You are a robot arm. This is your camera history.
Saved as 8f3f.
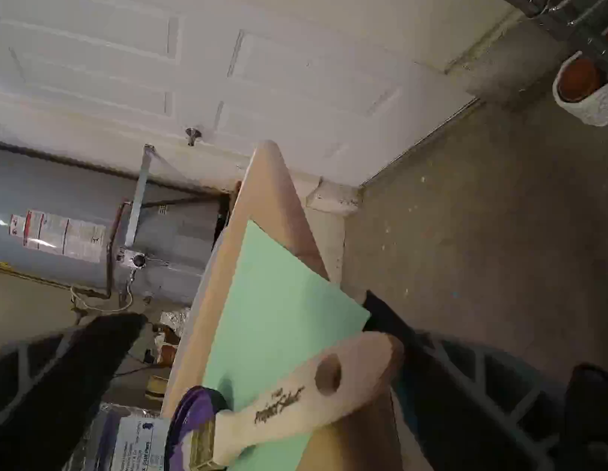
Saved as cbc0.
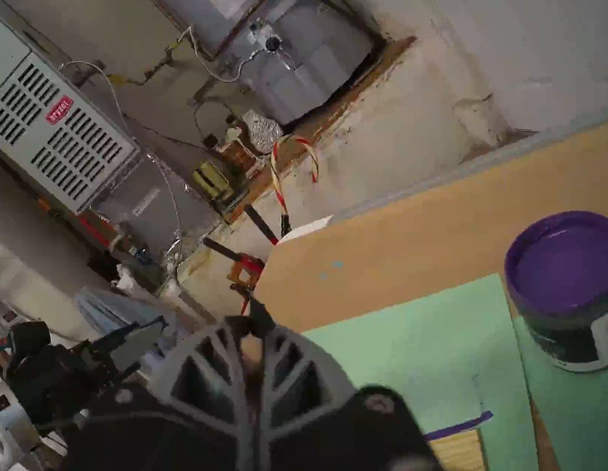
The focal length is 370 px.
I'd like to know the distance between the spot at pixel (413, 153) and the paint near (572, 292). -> It comes to 156.0 cm.
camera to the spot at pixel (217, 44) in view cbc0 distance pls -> Somewhere near 149.7 cm.
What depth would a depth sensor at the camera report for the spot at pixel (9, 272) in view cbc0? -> Its depth is about 118.2 cm.
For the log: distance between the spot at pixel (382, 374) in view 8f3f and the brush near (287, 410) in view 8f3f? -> They're about 4.9 cm apart.
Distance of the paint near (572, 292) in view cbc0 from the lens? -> Its depth is about 19.5 cm.
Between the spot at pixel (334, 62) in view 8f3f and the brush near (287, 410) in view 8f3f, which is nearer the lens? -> The brush near (287, 410) in view 8f3f, I think.
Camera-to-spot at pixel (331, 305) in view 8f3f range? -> Somewhere near 13.5 cm.
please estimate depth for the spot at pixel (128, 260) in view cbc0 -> Depth: 148.0 cm.
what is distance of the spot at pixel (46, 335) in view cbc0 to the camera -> 34.0 cm from the camera.
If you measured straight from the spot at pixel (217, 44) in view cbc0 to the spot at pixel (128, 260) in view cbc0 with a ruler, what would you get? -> That's roughly 102.9 cm.
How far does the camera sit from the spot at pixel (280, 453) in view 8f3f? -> It's 13.8 cm away.
